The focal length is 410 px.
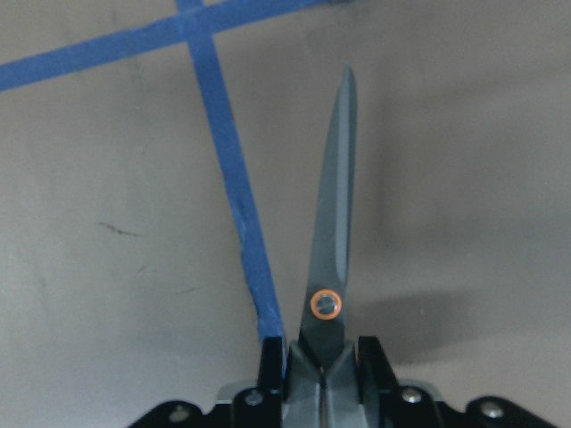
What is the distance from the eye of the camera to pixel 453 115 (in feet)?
0.51

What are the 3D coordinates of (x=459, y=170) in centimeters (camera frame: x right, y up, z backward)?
(6.5, 1.6, -15.7)

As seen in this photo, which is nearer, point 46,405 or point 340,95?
point 340,95

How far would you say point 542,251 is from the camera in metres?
0.16

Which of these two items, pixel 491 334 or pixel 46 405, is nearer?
pixel 491 334

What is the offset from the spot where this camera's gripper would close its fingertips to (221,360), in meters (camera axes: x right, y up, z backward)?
(-0.041, -0.005, -0.016)

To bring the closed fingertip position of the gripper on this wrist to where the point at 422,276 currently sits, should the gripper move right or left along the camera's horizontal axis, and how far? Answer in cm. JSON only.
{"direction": "right", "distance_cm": 4.1}

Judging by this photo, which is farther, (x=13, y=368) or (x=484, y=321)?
(x=13, y=368)

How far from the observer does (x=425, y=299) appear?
16.5cm

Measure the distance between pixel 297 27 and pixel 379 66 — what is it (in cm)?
3.4

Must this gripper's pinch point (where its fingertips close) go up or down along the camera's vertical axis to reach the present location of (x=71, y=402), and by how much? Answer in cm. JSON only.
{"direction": "down", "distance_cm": 2.7}

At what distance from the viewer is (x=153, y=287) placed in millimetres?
174

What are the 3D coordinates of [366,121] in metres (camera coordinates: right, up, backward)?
(0.029, 0.035, -0.157)

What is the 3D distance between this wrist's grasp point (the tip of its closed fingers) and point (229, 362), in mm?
41

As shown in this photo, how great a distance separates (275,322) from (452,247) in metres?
0.08

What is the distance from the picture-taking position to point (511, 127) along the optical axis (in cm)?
15.4

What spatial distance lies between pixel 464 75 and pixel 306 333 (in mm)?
111

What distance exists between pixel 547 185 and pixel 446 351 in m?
0.08

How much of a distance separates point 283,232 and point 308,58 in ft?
0.22

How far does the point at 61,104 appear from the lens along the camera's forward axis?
0.543 ft

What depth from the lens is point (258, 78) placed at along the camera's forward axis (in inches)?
6.22

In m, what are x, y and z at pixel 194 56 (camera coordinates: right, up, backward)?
(-0.036, 0.060, -0.159)

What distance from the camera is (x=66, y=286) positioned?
177 mm

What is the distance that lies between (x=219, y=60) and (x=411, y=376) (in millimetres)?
148

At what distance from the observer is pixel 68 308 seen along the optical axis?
17.9 cm
